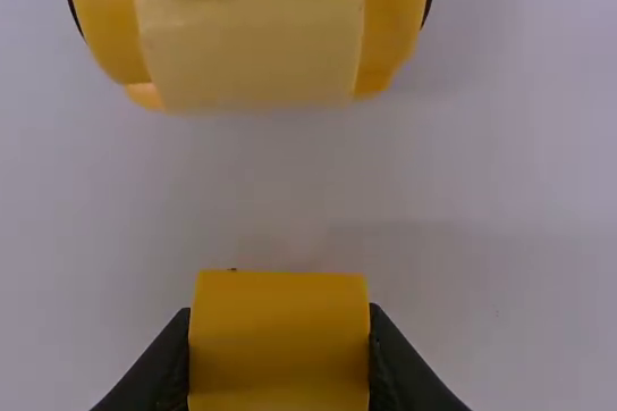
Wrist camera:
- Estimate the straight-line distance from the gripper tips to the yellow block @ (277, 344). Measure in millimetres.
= 15
